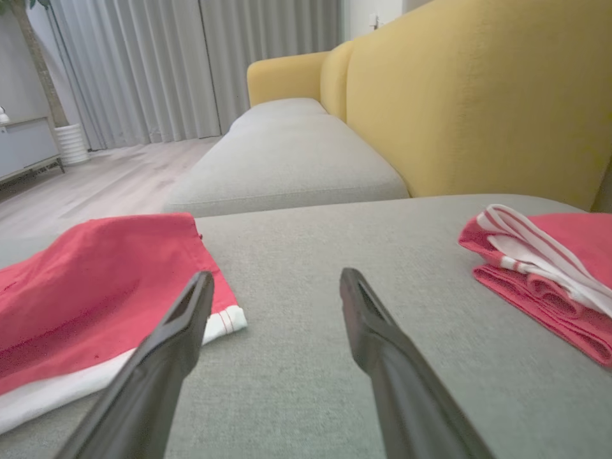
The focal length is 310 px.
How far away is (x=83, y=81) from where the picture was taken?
3383 millimetres

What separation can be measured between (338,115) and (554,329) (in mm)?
1632

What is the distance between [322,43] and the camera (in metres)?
3.50

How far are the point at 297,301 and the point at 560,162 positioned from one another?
0.58 m

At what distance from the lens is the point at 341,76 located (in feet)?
5.43

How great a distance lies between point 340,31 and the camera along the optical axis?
11.130 feet

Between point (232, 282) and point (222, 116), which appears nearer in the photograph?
point (232, 282)

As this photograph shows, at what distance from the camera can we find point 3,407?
0.585 ft

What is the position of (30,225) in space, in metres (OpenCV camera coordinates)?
(-1.508, -0.027, 1.557)

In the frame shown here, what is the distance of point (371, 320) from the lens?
8.4 cm

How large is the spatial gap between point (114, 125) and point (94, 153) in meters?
0.42

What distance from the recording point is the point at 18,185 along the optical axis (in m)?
2.45

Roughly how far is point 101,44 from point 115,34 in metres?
0.19

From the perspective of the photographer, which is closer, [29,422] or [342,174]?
[29,422]

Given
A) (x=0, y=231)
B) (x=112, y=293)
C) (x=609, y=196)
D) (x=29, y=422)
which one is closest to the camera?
(x=29, y=422)

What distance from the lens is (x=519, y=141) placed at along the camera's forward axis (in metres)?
0.57

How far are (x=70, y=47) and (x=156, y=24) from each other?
3.261ft

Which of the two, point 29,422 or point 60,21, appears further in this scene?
point 60,21

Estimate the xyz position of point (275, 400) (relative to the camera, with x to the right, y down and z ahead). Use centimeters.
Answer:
(-1.9, 10.5, 18.4)

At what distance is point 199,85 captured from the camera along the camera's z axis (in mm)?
3544

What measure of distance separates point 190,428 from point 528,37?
0.66 meters

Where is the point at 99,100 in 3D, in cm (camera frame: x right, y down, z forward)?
(-238.4, -150.2, 348.4)

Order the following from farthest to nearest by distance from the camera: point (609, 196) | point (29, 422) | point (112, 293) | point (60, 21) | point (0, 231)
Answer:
point (60, 21), point (0, 231), point (609, 196), point (112, 293), point (29, 422)
